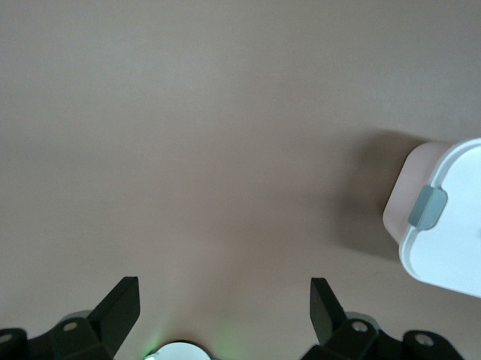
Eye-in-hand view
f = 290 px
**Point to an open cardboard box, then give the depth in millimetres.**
Not found.

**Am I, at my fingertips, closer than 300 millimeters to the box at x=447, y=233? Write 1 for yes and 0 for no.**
0

